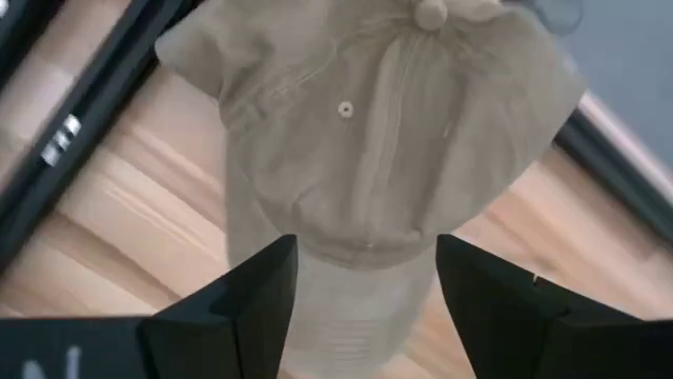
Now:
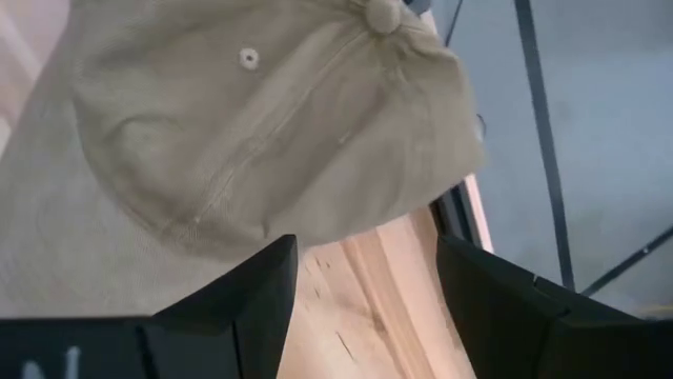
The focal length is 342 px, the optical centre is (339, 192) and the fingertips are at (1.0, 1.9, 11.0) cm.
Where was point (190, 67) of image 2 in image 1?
[315, 140]
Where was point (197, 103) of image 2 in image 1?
[331, 163]
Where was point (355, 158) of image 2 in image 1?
[464, 143]
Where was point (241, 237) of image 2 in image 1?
[405, 243]
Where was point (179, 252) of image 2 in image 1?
[366, 272]
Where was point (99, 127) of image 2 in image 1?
[285, 213]
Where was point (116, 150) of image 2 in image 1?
[300, 221]
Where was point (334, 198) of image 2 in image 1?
[462, 183]
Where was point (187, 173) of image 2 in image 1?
[349, 216]
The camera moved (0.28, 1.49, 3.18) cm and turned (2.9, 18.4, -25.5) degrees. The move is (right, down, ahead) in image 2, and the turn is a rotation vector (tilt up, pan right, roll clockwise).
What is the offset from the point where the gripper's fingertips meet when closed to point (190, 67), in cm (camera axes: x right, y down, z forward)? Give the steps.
Match in image 1: (315, 140)
Lens distortion: small
Without the rotation = (315, 140) rotated by (-2.9, -18.4, 25.5) degrees = (226, 124)
Disparity in y = 124 - 67 = 57 px
Pixels from centre = 124 - 192 = -68 px
Depth = (focal length × move down - pixels from centre × move ahead) / disparity = (342 × 1.49 - (-68) × 3.18) / 57 = (509.58 - (-216.24)) / 57 = 725.82 / 57 = 12.7 cm
Right of the camera = (x - centre x) × depth / focal length = (190 - 339) × 12.7 / 342 = -5.5 cm
Down from the camera = (y - centre y) × depth / focal length = (67 - 192) × 12.7 / 342 = -4.6 cm
Offset = (right, down, depth) - fingertips = (-5.5, -4.6, 12.7) - (1.0, 1.9, 11.0) = (-6.5, -6.5, 1.7) cm
Between the fingers? no
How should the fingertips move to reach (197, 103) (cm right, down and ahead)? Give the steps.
Match in image 1: (331, 163)
Lens distortion: small
Without the rotation = (331, 163) rotated by (-2.9, -18.4, 25.5) degrees = (231, 153)
Disparity in y = 153 - 103 = 50 px
Pixels from centre = 153 - 192 = -39 px
Depth = (focal length × move down - pixels from centre × move ahead) / disparity = (342 × 1.49 - (-39) × 3.18) / 50 = (509.58 - (-124.02)) / 50 = 633.6 / 50 = 12.7 cm
Right of the camera = (x - centre x) × depth / focal length = (197 - 339) × 12.7 / 342 = -5.3 cm
Down from the camera = (y - centre y) × depth / focal length = (103 - 192) × 12.7 / 342 = -3.3 cm
Offset = (right, down, depth) - fingertips = (-5.3, -3.3, 12.7) - (1.0, 1.9, 11.0) = (-6.3, -5.2, 1.7) cm
Between the fingers? no
